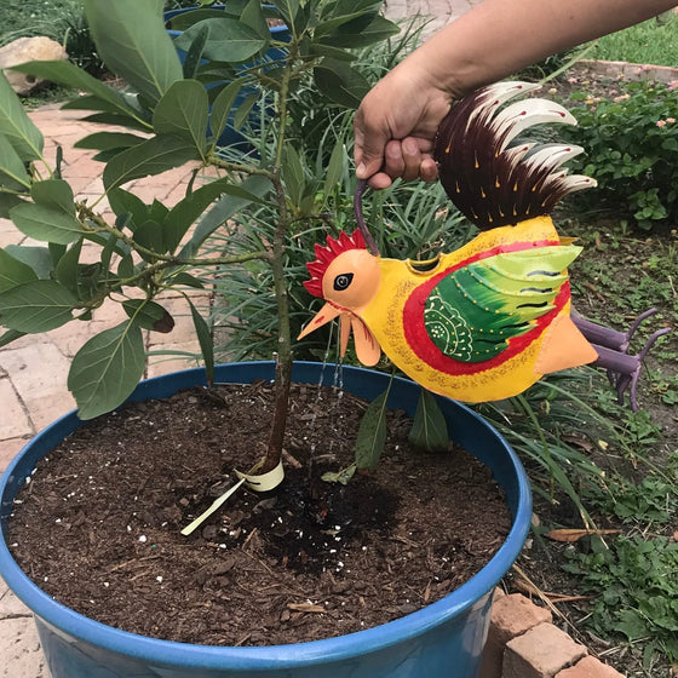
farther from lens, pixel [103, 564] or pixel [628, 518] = pixel [628, 518]
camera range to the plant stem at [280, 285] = 119 cm
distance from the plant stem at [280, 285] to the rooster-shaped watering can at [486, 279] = 22 cm
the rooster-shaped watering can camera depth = 109 cm
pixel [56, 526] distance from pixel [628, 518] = 77 cm
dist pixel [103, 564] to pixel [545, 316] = 50 cm
